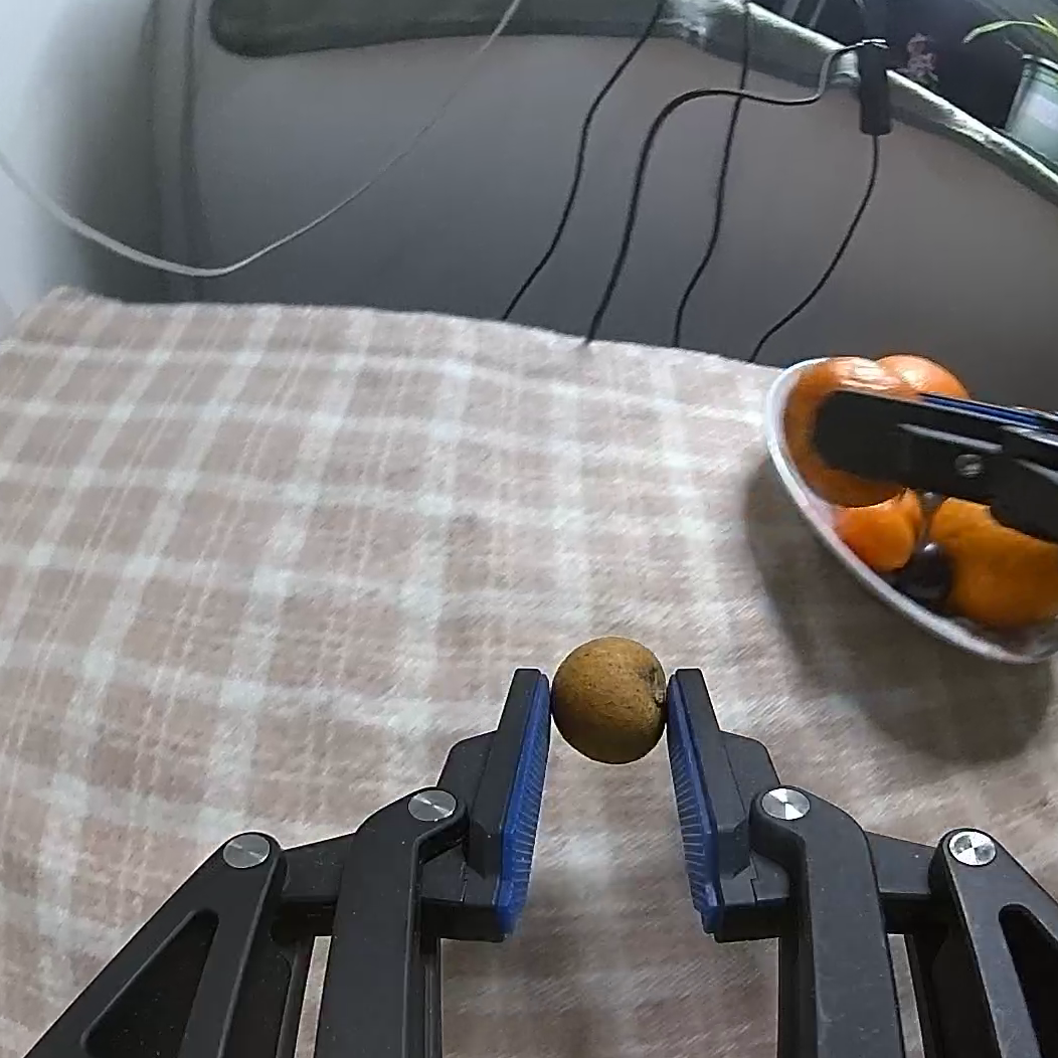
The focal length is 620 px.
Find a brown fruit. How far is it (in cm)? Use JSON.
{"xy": [608, 701], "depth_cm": 11.4}
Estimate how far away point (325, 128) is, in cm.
31.6
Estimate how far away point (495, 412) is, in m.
0.25
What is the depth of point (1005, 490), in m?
0.10
